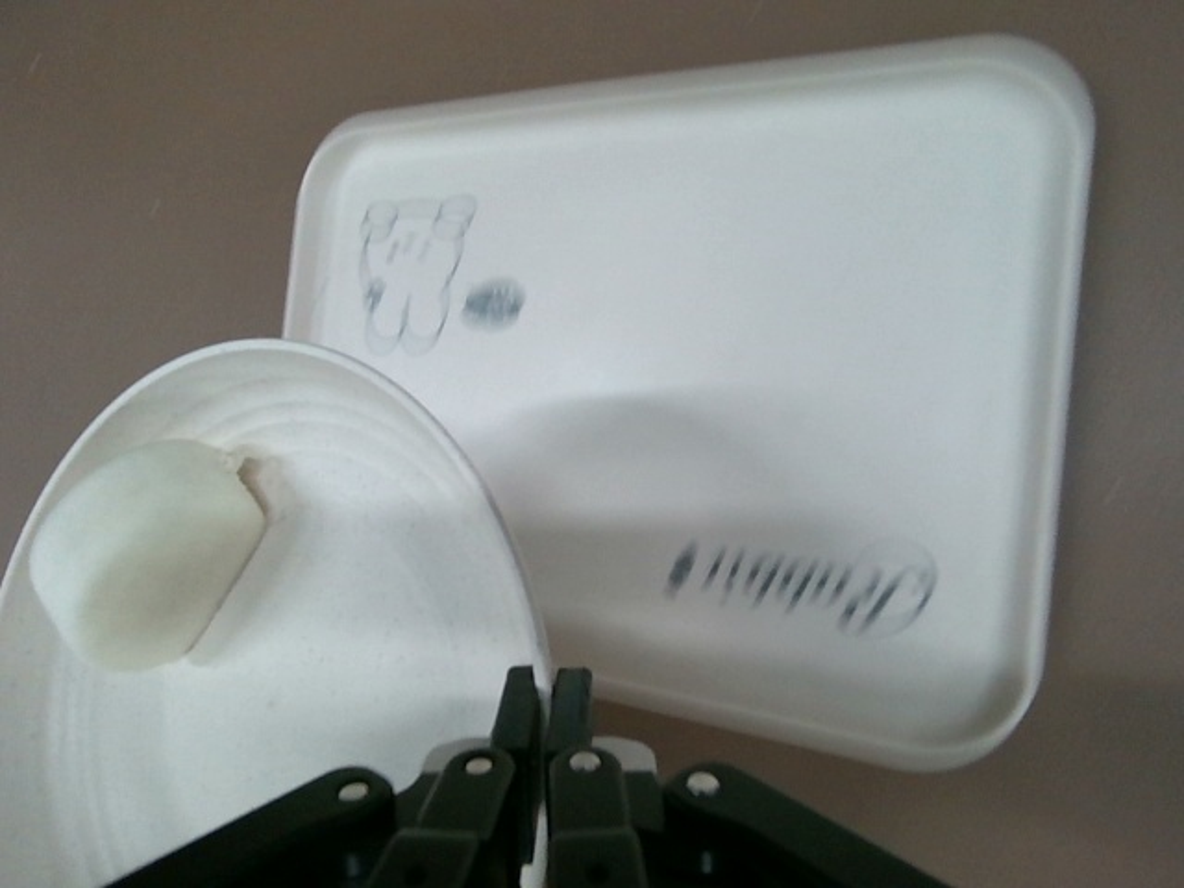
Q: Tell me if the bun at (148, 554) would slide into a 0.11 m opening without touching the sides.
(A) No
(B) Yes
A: B
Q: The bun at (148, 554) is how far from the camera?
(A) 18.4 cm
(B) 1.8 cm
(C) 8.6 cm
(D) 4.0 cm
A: A
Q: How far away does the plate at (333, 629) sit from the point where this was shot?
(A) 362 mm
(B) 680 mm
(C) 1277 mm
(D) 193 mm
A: D
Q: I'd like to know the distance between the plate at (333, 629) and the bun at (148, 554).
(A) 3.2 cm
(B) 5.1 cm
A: B
